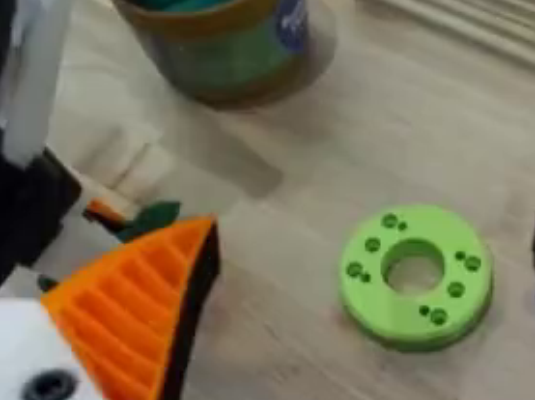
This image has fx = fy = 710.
> How far from the green disc at 416,321 is the bucket at 226,51?
[A] 46 centimetres
[B] 22 centimetres
B
